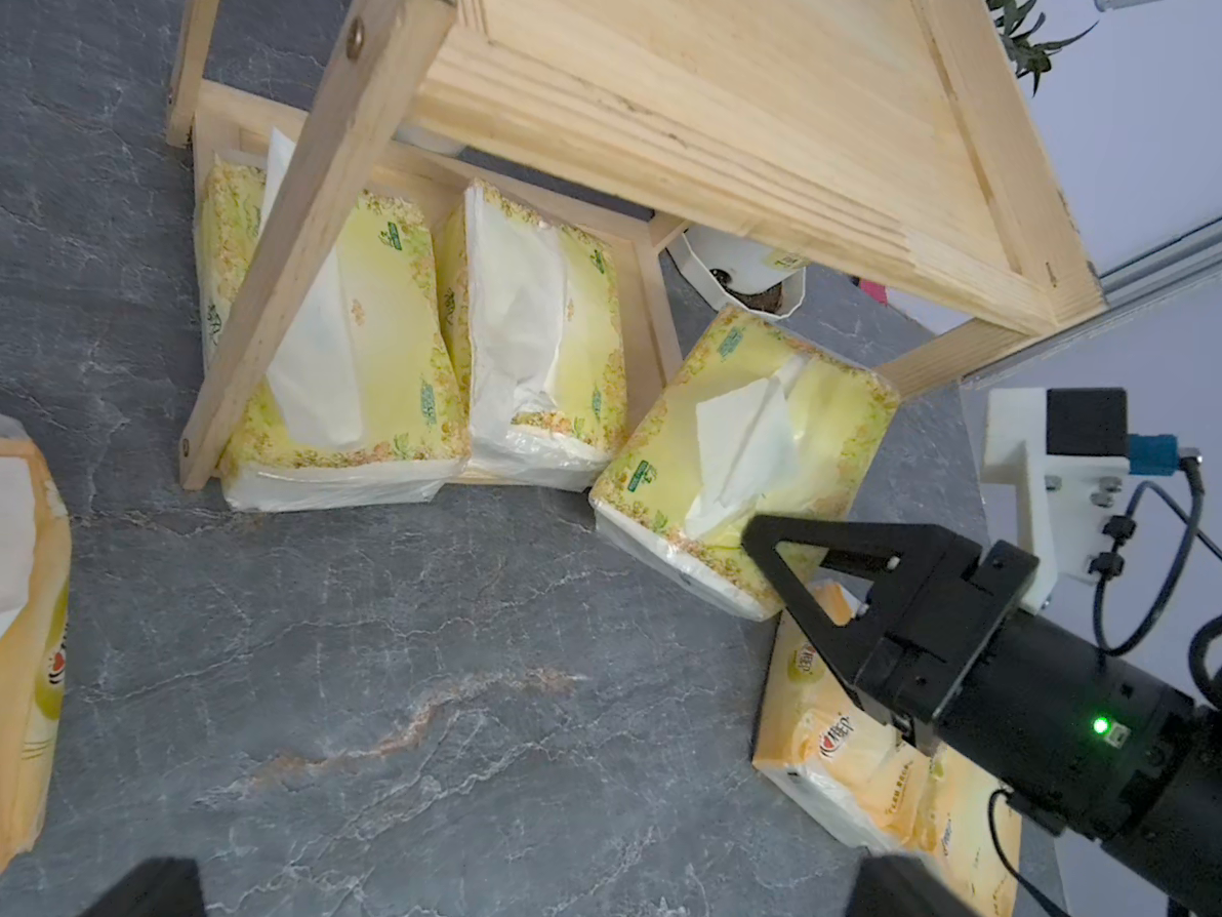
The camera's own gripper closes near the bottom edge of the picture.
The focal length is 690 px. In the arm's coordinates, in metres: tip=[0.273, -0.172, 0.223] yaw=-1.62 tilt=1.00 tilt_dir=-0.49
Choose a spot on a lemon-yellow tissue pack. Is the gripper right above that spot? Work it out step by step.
Lemon-yellow tissue pack: pixel (744, 428)
Going straight down, the gripper lands at: (197, 842)
Gap right in the image ≈ 0.184 m
Gap up in the image ≈ 0.162 m
Image right, in the arm's axes = (cos(yaw), sin(yaw)) = (cos(-1.62), sin(-1.62)) = (-0.049, -0.999)
Image up, in the arm's axes = (-sin(yaw), cos(yaw)) = (0.999, -0.049)
Move = gap right × image right + gap up × image up = 0.184 × (-0.049, -0.999) + 0.162 × (0.999, -0.049) = (0.153, -0.192) m
Goal = tip + move = (0.273, -0.172) + (0.153, -0.192) = (0.426, -0.364) m
Distance to move = √(0.153² + (-0.192)²) = 0.246 m
Lined up (within 0.02 m)? 0.246 ≥ 0.02, so no
